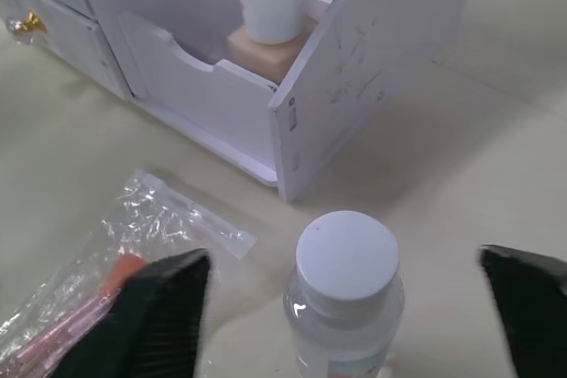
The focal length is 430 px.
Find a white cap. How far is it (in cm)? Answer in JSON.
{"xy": [347, 261], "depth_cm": 9.8}
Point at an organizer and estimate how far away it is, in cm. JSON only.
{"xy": [144, 28], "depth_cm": 20.2}
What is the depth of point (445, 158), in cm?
23.8
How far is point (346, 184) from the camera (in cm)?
23.0
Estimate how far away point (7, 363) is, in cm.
18.1
